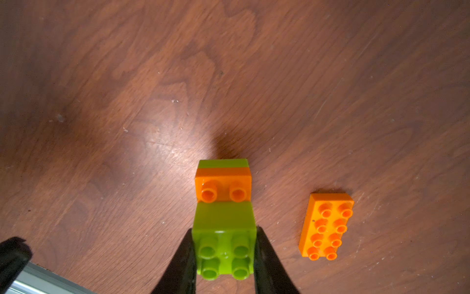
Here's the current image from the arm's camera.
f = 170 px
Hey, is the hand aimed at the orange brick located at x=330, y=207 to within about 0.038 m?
no
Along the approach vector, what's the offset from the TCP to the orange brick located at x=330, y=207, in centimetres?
3.4
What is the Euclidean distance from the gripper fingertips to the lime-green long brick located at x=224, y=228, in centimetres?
1.9
